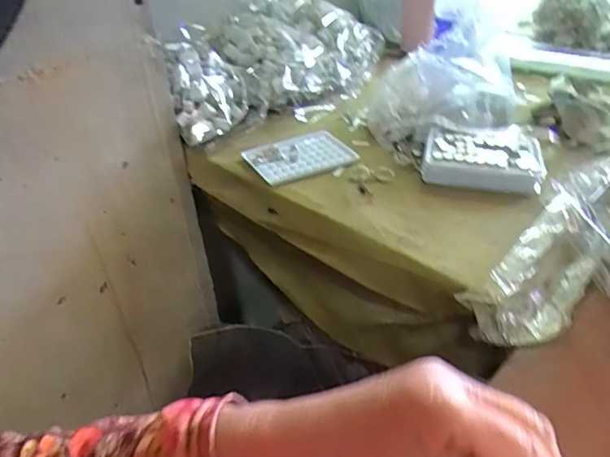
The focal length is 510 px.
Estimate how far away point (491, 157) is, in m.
0.618
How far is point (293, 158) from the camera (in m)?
0.680
